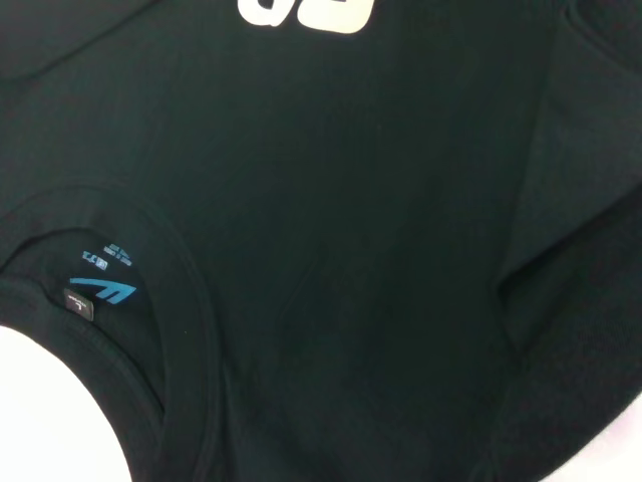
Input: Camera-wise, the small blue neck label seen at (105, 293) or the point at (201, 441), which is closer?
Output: the point at (201, 441)
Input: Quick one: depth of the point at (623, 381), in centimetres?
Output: 19 centimetres
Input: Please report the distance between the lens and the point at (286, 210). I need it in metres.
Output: 0.25 metres
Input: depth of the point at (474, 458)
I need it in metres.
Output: 0.21 metres
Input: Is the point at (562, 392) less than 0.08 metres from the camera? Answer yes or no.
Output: no
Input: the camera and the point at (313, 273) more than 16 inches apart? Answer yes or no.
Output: no
